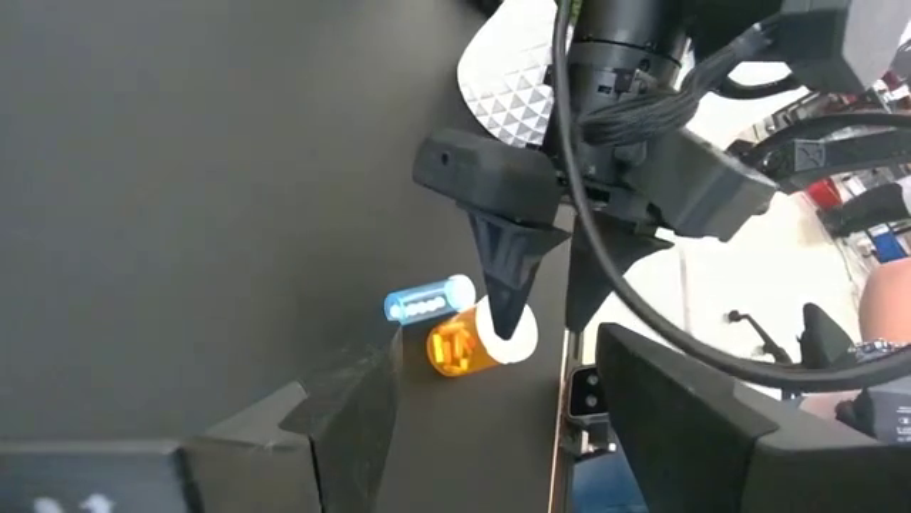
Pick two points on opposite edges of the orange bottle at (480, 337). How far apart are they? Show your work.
True span ≈ 3.8 cm
Edges: (474, 307), (488, 368)
Apparent span = sqrt((488 - 474)^2 + (368 - 307)^2) = 63 px
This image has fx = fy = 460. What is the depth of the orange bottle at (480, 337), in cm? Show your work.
Depth = focal length * true span / apparent span = 460 * 3.8 / 63 = 27.7 cm
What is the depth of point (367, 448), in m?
0.080
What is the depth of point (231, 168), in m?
0.282
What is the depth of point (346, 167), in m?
0.337
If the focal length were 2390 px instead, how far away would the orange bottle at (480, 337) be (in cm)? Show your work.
Depth = focal length * true span / apparent span = 2390 * 3.8 / 63 = 144.2 cm
